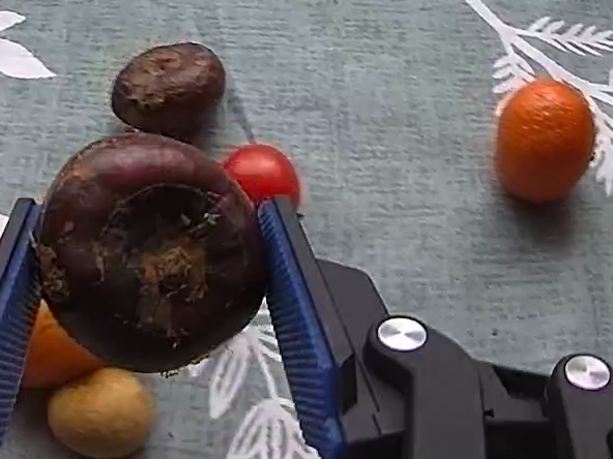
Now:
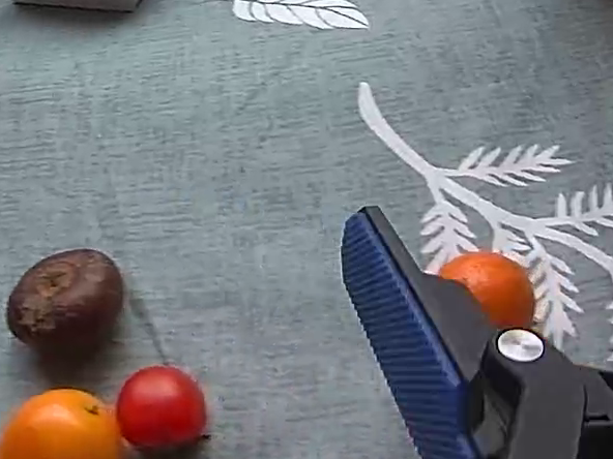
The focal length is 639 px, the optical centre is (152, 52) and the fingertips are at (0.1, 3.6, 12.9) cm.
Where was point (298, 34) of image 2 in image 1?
out of view
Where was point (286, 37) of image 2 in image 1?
out of view
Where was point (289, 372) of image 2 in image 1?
[371, 173]
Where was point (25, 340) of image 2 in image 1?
[128, 118]
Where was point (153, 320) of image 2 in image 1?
[247, 116]
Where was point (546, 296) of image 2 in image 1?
[599, 145]
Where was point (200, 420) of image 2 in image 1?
[295, 199]
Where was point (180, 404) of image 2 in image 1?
[279, 180]
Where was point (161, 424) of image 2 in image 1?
[261, 194]
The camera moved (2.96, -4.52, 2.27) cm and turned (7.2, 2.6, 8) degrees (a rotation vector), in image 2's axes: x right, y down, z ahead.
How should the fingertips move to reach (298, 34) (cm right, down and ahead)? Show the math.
Match in image 1: out of view, so can't triangulate
Estimated depth ≈ 30.7 cm
Right of the camera = (x − centre x) × depth / focal length = (298 − 152) × 30.7 / 639 = 7.0 cm
Down from the camera = (y − centre y) × depth / focal length = (34 − 52) × 30.7 / 639 = -0.9 cm
From the fingertips = (right, down, depth) − fingertips = (7.0, -0.9, 30.7) − (0.1, 3.6, 12.9) = (6.9, -4.5, 17.8) cm
Would the fingertips close on that exact spot? no
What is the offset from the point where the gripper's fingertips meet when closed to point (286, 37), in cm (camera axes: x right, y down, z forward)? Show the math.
Match in image 1: out of view, so can't triangulate
Estimated depth ≈ 30.8 cm
Right of the camera = (x − centre x) × depth / focal length = (286 − 152) × 30.8 / 639 = 6.5 cm
Down from the camera = (y − centre y) × depth / focal length = (37 − 52) × 30.8 / 639 = -0.7 cm
From the fingertips = (right, down, depth) − fingertips = (6.5, -0.7, 30.8) − (0.1, 3.6, 12.9) = (6.4, -4.3, 17.9) cm
Would the fingertips close on that exact spot? no
